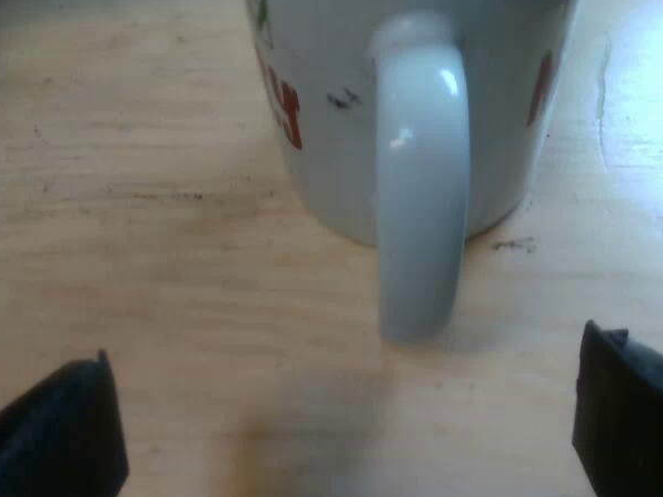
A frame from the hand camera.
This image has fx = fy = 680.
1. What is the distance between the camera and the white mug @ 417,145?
Roughly 0.119 metres.
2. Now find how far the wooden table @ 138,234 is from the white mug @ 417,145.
Roughly 0.118 metres.
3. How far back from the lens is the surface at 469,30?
Roughly 0.131 metres.
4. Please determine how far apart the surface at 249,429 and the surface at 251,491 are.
Roughly 0.015 metres.
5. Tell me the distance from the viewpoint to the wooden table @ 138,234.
Roughly 0.210 metres.
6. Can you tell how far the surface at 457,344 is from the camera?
Roughly 0.179 metres.
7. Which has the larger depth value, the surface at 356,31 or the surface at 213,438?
The surface at 213,438.
